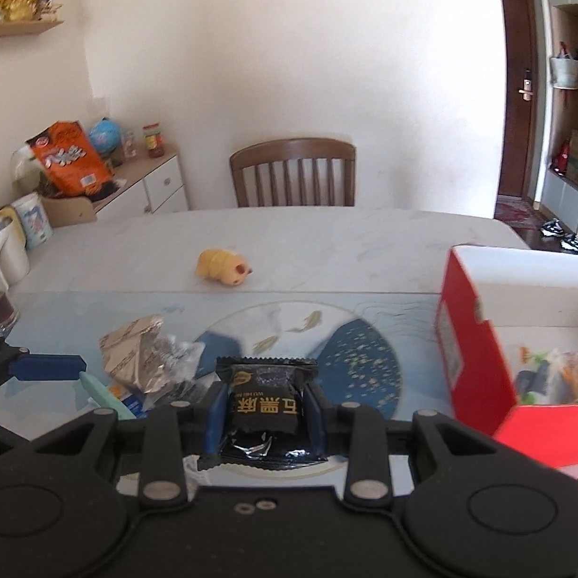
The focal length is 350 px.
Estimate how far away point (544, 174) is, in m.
2.132
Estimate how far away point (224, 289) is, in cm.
50.6
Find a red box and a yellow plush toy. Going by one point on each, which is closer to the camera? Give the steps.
Red box: pixel (504, 298), depth ≈ 34.7 cm
Yellow plush toy: pixel (218, 264), depth ≈ 48.8 cm
Depths: 34.7 < 48.8
Closer: red box
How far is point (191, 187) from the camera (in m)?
1.380
